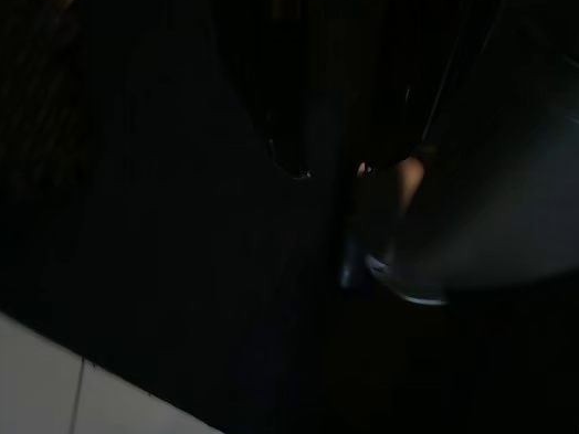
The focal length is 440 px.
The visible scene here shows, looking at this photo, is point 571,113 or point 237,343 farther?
point 237,343

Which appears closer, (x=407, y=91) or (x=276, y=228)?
(x=407, y=91)

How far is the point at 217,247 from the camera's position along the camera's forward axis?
571 mm

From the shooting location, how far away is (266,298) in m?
0.563

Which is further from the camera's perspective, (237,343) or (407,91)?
(237,343)

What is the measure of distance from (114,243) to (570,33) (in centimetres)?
55.8

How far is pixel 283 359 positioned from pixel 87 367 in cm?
24.0

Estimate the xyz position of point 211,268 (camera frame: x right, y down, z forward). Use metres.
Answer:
(-0.098, 0.067, 0.566)

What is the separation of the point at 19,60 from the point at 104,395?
39.8 centimetres

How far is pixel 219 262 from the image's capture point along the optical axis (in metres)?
0.568

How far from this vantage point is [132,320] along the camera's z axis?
21.66 inches

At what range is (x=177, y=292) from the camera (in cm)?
55.9

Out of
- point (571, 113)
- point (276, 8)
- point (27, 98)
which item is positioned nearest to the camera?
point (276, 8)

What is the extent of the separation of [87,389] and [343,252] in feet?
1.174

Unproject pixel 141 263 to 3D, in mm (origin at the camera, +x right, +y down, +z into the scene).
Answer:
(-185, 59, 562)

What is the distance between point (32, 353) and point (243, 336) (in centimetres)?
25.8

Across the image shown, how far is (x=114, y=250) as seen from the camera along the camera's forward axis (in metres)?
0.563

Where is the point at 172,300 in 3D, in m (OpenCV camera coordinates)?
(-0.145, 0.105, 0.556)

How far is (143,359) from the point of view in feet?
1.788

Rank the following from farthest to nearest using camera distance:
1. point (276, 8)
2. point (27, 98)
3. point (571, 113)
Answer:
point (27, 98)
point (571, 113)
point (276, 8)

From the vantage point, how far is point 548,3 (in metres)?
0.083

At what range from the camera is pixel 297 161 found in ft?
0.299

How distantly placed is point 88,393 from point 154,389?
8.0 cm
